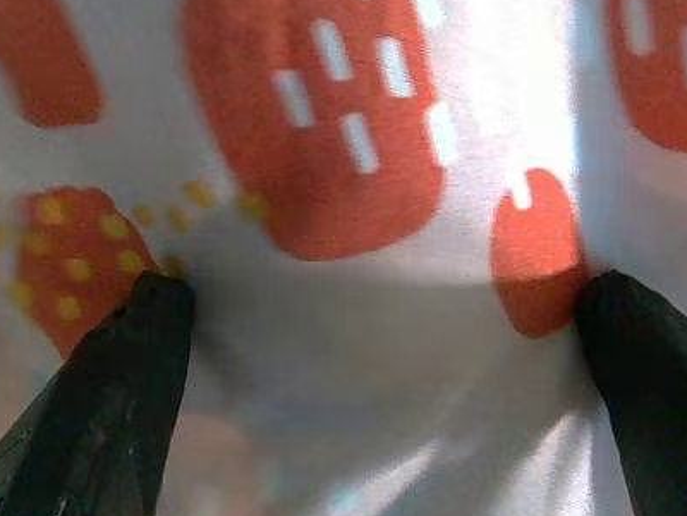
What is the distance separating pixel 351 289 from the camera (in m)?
0.093

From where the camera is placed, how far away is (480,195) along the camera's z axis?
0.281ft

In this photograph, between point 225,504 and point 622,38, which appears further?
point 225,504

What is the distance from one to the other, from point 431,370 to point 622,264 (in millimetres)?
30

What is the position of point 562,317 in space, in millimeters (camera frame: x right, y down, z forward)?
(30, 8, 98)

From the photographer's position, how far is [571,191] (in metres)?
0.091

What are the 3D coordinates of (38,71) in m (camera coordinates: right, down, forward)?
(-0.038, -0.023, 0.086)

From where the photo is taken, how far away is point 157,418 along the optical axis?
0.081 meters

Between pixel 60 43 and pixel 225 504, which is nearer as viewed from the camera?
pixel 60 43

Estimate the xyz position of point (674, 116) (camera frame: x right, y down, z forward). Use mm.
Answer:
(40, -17, 86)

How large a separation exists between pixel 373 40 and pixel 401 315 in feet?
0.126

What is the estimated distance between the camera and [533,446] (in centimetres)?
10.1

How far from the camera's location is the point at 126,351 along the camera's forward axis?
8.2 cm

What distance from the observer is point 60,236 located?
99 millimetres

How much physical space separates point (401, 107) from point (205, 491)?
0.066 meters

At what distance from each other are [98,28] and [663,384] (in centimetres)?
7.9

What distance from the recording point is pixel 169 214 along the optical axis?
0.314 feet

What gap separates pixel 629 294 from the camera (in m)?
0.095

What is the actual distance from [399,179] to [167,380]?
38mm
